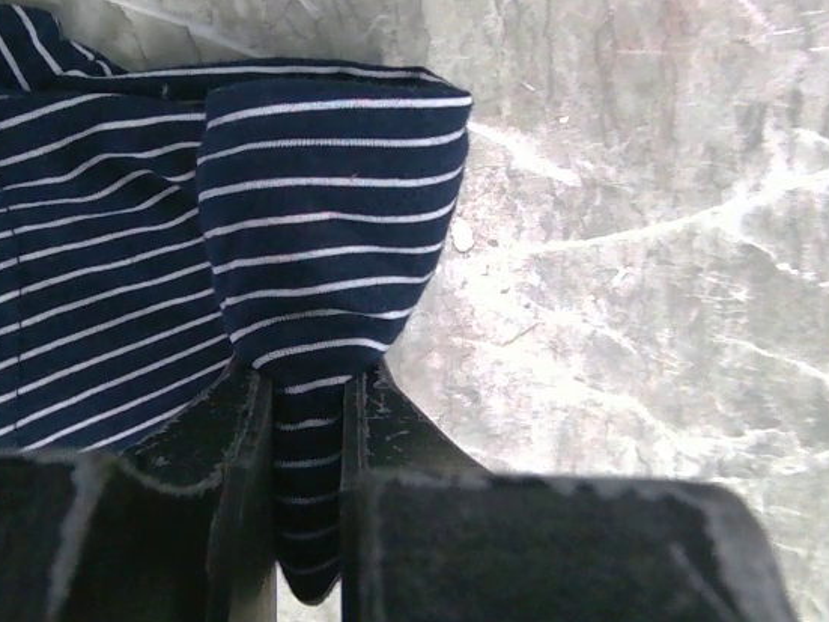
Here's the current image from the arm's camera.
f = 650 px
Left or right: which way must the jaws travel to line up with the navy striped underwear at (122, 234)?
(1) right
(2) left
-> 2
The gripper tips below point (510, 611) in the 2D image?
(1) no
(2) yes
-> 1
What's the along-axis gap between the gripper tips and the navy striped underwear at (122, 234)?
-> 0.012 meters.
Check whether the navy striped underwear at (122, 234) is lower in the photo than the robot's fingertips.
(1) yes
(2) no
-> 2
